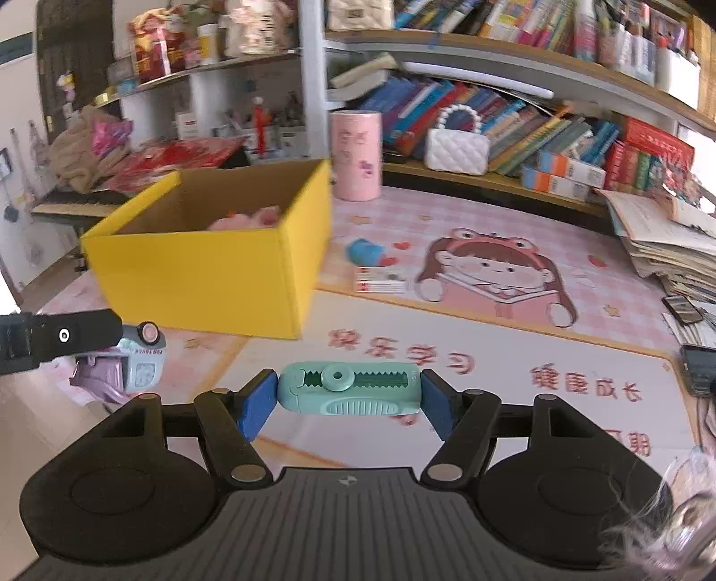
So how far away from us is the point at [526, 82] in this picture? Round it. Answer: 56 centimeters
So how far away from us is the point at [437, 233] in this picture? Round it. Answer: 50 centimeters
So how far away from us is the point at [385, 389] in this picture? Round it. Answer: 12 centimeters
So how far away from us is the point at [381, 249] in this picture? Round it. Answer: 42 centimeters
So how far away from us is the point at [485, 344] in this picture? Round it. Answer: 31 centimeters
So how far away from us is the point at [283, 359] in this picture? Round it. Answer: 30 centimeters
